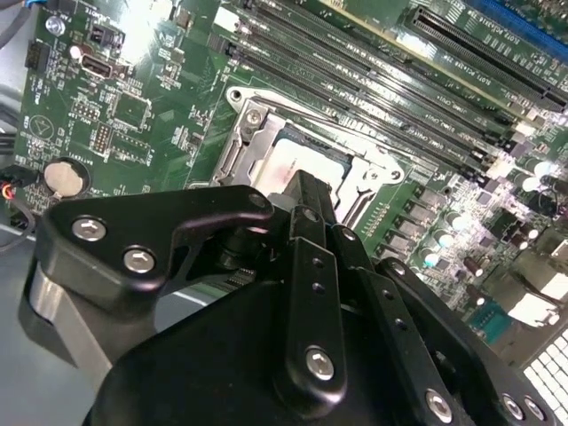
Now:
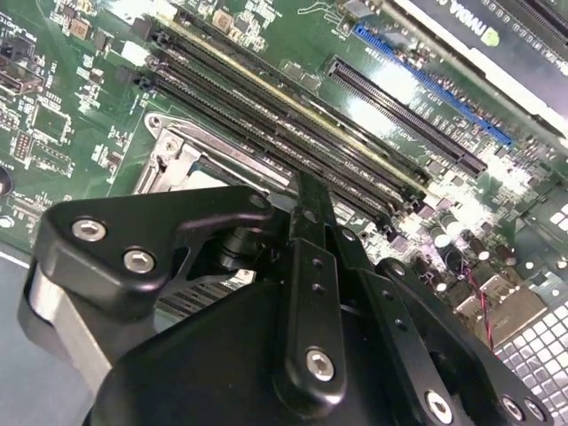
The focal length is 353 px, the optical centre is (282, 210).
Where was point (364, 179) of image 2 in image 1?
[447, 130]
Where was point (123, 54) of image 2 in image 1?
[216, 21]
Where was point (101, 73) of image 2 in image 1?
[182, 52]
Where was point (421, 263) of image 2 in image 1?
[507, 213]
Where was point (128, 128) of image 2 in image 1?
[208, 105]
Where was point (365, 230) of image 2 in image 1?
[448, 185]
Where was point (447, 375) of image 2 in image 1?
on the gripper
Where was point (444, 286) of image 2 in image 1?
[535, 232]
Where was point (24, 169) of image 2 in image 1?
[103, 162]
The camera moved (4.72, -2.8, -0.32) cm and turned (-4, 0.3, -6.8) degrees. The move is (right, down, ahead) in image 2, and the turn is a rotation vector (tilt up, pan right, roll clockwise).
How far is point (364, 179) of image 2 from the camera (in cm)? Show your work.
In image 1: (447, 130)
Lens distortion: small
With the camera's turn undone = (447, 130) rotated by (4, -0.3, 6.8) degrees = (457, 124)
Parallax in x = 457 − 364 = 93 px
Pixels from centre = 457 − 282 = 175 px
Depth = (focal length × move right − pixels from centre × move ahead) ÷ parallax = (353 × 4.72 − 175 × (-0.32)) ÷ 93 = (1666.16 − (-56)) ÷ 93 = 1722.16 ÷ 93 = 18.5 cm
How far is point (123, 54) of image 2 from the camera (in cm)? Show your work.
In image 1: (216, 21)
Lens distortion: small
With the camera's turn undone = (216, 21) rotated by (4, -0.3, 6.8) degrees = (237, -19)
Parallax in x = 237 − 123 = 114 px
Pixels from centre = 237 − 282 = -45 px
Depth = (focal length × move right − pixels from centre × move ahead) ÷ parallax = (353 × 4.72 − (-45) × (-0.32)) ÷ 114 = (1666.16 − 14.4) ÷ 114 = 1651.76 ÷ 114 = 14.5 cm
